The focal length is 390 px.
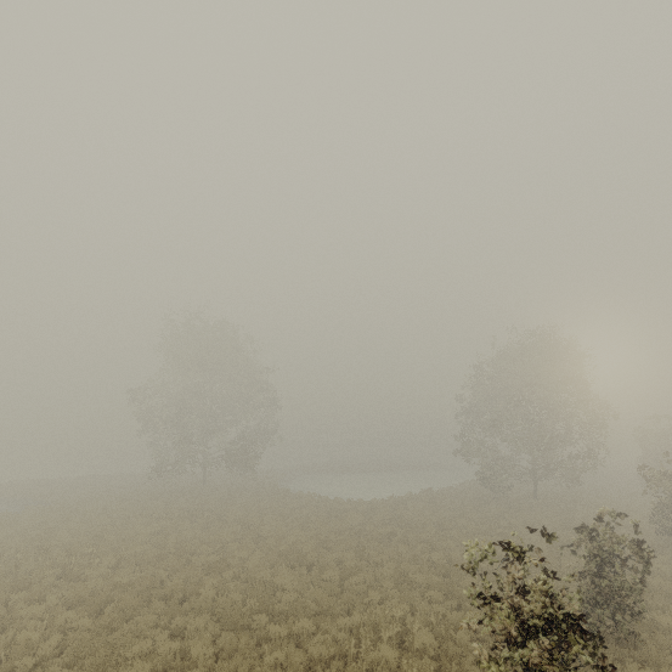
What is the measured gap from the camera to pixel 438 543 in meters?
19.3

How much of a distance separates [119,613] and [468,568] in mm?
11315

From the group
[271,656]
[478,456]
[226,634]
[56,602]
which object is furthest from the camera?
[478,456]

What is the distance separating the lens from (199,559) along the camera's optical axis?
52.9 feet

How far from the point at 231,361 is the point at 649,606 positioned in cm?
3476

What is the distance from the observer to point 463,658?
9193 mm

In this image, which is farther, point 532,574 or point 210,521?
point 210,521

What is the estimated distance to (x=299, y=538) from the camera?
19654 millimetres

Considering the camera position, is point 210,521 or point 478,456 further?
point 478,456

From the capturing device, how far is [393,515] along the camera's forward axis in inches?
1002

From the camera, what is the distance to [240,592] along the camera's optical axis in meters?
13.5

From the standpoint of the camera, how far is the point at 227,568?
15.1 metres

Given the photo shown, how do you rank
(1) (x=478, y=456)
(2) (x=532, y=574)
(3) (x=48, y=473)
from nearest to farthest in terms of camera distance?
(2) (x=532, y=574), (1) (x=478, y=456), (3) (x=48, y=473)

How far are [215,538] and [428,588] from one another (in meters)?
11.0

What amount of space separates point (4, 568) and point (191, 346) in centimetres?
2551

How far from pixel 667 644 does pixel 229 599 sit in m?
12.5

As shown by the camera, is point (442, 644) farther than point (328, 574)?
No

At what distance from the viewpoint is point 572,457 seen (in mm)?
30284

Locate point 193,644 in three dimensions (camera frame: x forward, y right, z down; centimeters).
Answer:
(973, -378, 823)

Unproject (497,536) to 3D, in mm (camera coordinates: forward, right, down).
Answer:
(21079, 8863, 11176)
